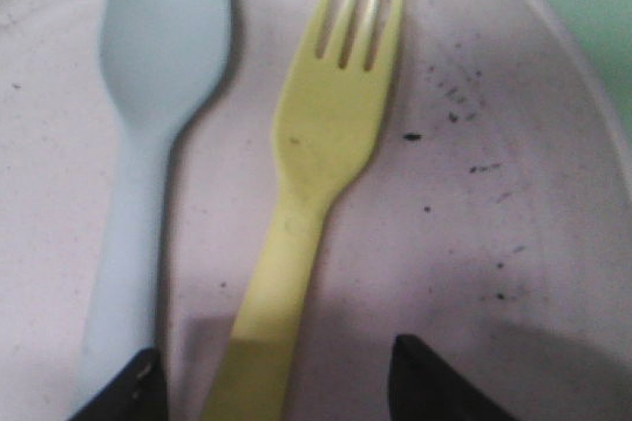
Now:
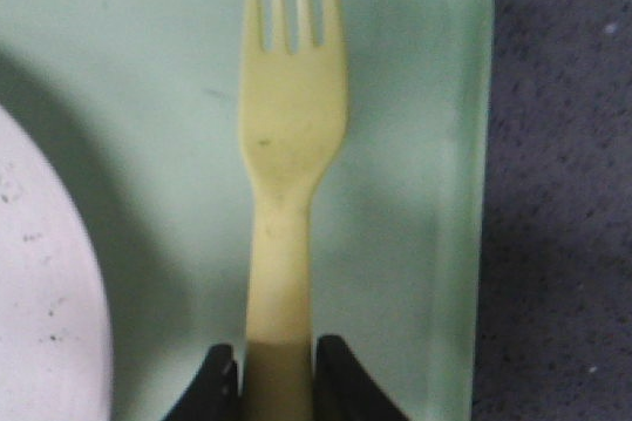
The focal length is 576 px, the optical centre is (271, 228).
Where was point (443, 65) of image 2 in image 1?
out of view
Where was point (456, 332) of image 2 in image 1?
out of view
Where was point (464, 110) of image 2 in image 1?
out of view
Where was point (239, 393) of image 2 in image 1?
on the gripper
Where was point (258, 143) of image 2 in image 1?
moved
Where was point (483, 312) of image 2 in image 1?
out of view
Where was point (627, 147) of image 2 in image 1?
out of view
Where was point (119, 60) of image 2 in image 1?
out of view
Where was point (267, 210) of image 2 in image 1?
moved
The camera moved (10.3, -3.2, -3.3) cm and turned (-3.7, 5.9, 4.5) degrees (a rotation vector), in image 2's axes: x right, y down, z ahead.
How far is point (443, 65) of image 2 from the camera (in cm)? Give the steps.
Same point in image 1: out of view, so can't triangulate
Estimated depth ≈ 18.3 cm
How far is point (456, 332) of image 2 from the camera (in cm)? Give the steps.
Same point in image 1: out of view, so can't triangulate
Estimated depth ≈ 17.8 cm
